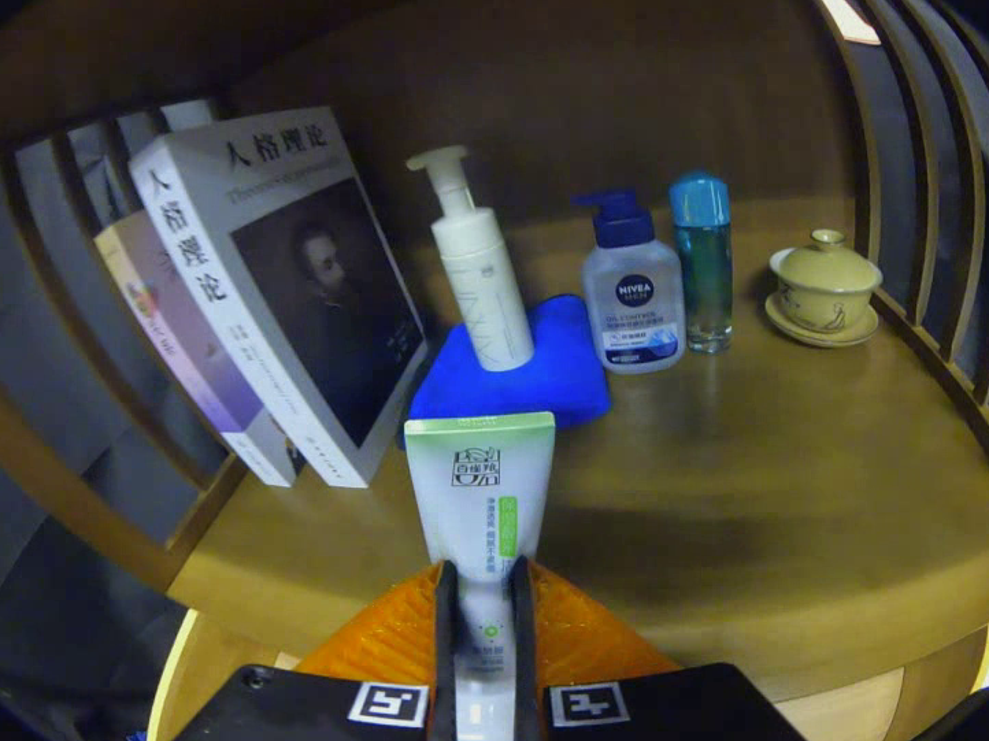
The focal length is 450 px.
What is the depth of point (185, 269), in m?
0.187
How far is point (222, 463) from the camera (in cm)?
31.4
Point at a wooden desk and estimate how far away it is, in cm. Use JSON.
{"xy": [769, 493], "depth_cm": 19.3}
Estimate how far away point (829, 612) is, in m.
0.128
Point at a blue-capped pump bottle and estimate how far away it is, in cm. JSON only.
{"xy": [633, 289], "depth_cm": 25.6}
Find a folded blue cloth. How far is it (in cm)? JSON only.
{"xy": [549, 385], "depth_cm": 28.0}
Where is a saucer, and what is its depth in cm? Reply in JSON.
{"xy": [826, 340], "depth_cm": 24.6}
